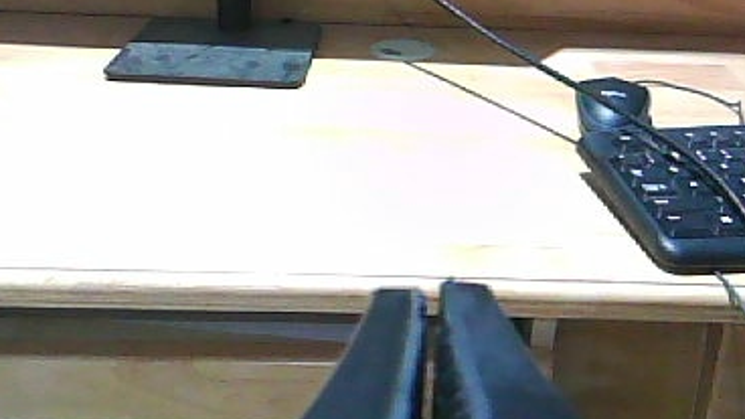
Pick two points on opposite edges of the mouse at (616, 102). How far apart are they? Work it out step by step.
True size ≈ 5.9 cm
Edges: (577, 108), (649, 98)
Size in pixels = √((649 − 577)² + (108 − 98)²) = 73 px
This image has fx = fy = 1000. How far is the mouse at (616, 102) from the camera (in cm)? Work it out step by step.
Distance = focal length × true size ÷ size in pixels = 1000 × 5.9 ÷ 73 = 80.8 cm
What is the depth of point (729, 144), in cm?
72.7
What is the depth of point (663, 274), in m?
0.613
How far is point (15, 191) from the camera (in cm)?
66.9
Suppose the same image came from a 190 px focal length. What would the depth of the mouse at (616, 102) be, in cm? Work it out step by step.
Distance = focal length × true size ÷ size in pixels = 190 × 5.9 ÷ 73 = 15.4 cm
